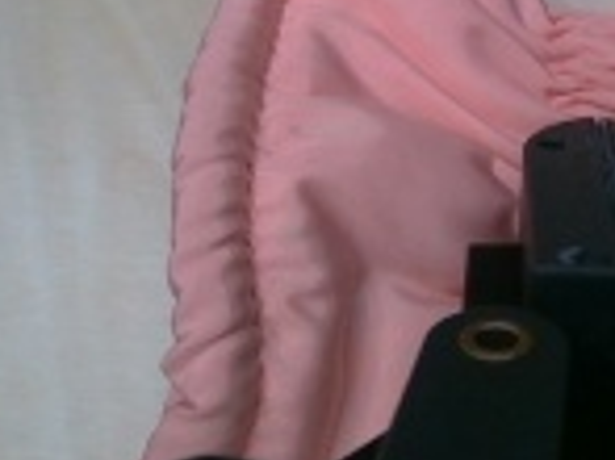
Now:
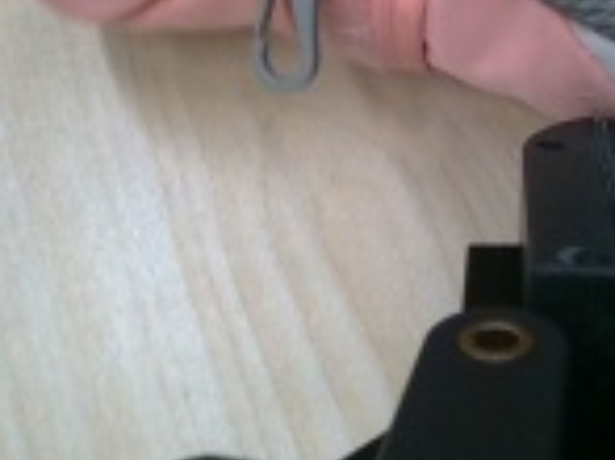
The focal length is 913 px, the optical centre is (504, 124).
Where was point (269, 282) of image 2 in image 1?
out of view
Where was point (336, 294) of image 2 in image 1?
out of view
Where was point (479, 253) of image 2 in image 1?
on the gripper
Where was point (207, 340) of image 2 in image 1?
out of view
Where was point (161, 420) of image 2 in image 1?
out of view
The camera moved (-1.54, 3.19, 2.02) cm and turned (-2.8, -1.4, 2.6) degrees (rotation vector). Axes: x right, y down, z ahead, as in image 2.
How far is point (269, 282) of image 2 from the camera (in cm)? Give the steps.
Match in image 1: out of view, so can't triangulate
Depth ≈ 11.9 cm
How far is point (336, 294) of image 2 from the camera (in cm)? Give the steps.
Match in image 1: out of view, so can't triangulate
Depth ≈ 11.8 cm
